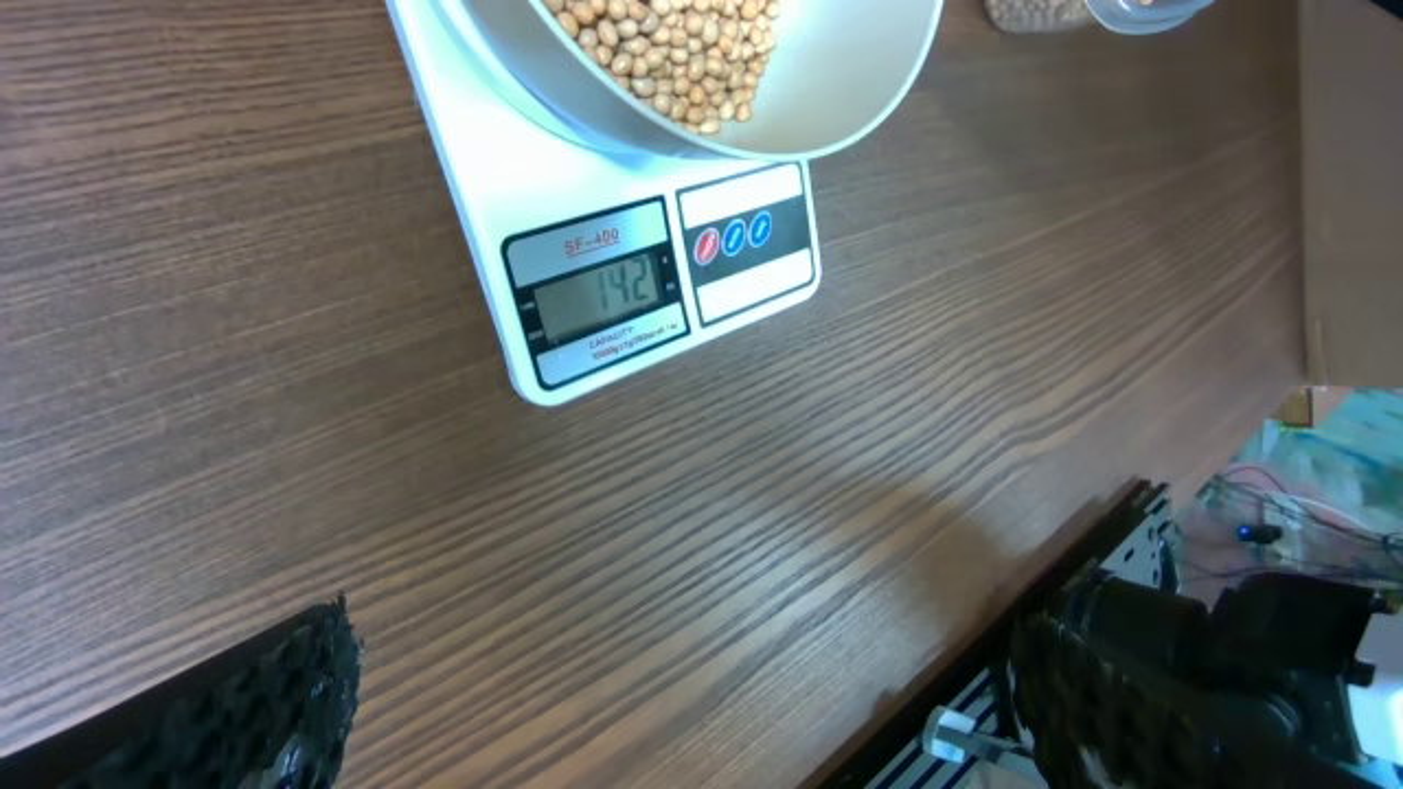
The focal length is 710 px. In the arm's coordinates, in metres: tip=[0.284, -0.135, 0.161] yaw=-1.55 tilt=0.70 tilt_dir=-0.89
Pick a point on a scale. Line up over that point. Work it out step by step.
Scale: pixel (645, 250)
Spot straight below the gripper: (414, 470)
Error right in the image ~ 0.079 m
Error up in the image ~ 0.079 m
Image right, in the arm's axes = (cos(yaw), sin(yaw)) = (cos(-1.55), sin(-1.55)) = (0.021, -1.000)
Image up, in the arm's axes = (-sin(yaw), cos(yaw)) = (1.000, 0.021)
Move = error right * image right + error up * image up = 0.079 * (0.021, -1.000) + 0.079 * (1.000, 0.021) = (0.081, -0.077) m
Goal = tip + move = (0.284, -0.135) + (0.081, -0.077) = (0.365, -0.212) m
Distance to move = sqrt(0.081**2 + (-0.077)**2) = 0.112 m
Already lined up (within 0.02 m)? 0.112 >= 0.02, so no
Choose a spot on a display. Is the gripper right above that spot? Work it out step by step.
Display: pixel (606, 294)
Spot straight below the gripper: (414, 470)
Error right in the image ~ 0.063 m
Error up in the image ~ 0.062 m
Image right, in the arm's axes = (cos(yaw), sin(yaw)) = (cos(-1.55), sin(-1.55)) = (0.021, -1.000)
Image up, in the arm's axes = (-sin(yaw), cos(yaw)) = (1.000, 0.021)
Move = error right * image right + error up * image up = 0.063 * (0.021, -1.000) + 0.062 * (1.000, 0.021) = (0.063, -0.062) m
Goal = tip + move = (0.284, -0.135) + (0.063, -0.062) = (0.347, -0.197) m
Distance to move = sqrt(0.063**2 + (-0.062)**2) = 0.088 m
Lined up (within 0.02 m)? 0.088 >= 0.02, so no
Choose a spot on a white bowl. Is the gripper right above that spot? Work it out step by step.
White bowl: pixel (856, 42)
Spot straight below the gripper: (414, 470)
Error right in the image ~ 0.128 m
Error up in the image ~ 0.147 m
Image right, in the arm's axes = (cos(yaw), sin(yaw)) = (cos(-1.55), sin(-1.55)) = (0.021, -1.000)
Image up, in the arm's axes = (-sin(yaw), cos(yaw)) = (1.000, 0.021)
Move = error right * image right + error up * image up = 0.128 * (0.021, -1.000) + 0.147 * (1.000, 0.021) = (0.150, -0.125) m
Goal = tip + move = (0.284, -0.135) + (0.150, -0.125) = (0.434, -0.260) m
Distance to move = sqrt(0.150**2 + (-0.125)**2) = 0.195 m
Lined up (within 0.02 m)? 0.195 >= 0.02, so no
